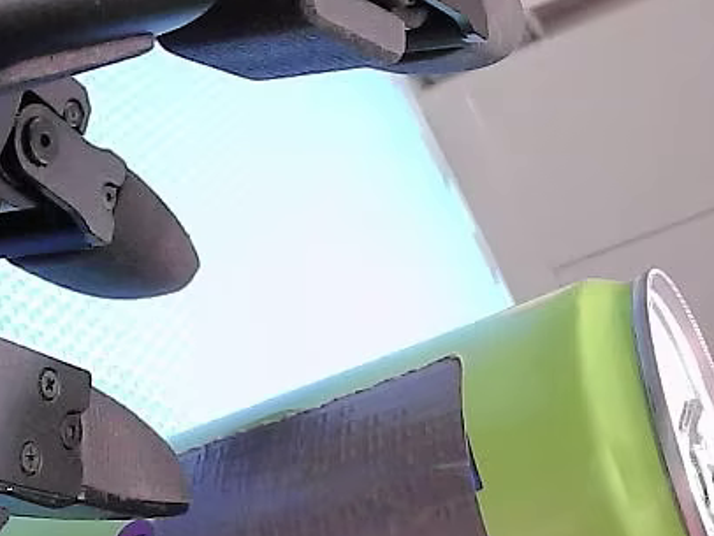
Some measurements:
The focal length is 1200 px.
<question>Depth comparison between the surface at (301, 466) and the surface at (287, 273): which is farther? Answer in a sentence.</question>
<answer>Comparing the surface at (287, 273) and the surface at (301, 466), the more distant object is the surface at (287, 273).</answer>
<question>Which of the surface at (428, 102) and the surface at (280, 108) is the camera farther from? Answer in a sentence.</question>
<answer>For the surface at (428, 102) versus the surface at (280, 108), the deeper object is the surface at (428, 102).</answer>
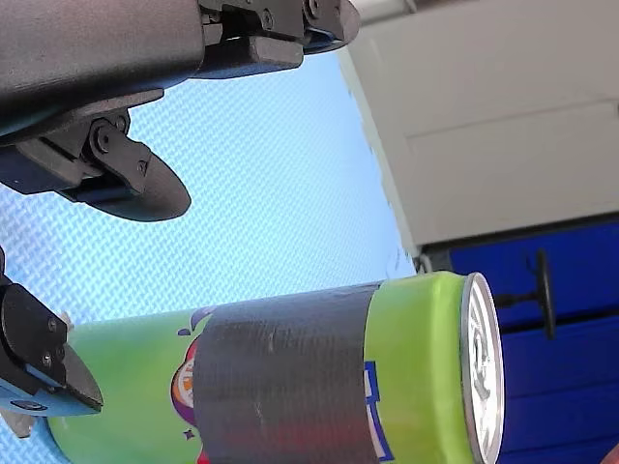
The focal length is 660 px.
<question>Depth comparison between the surface at (571, 121) and the surface at (363, 196): which is farther? Answer in a sentence.</question>
<answer>Comparing the surface at (363, 196) and the surface at (571, 121), the more distant object is the surface at (571, 121).</answer>
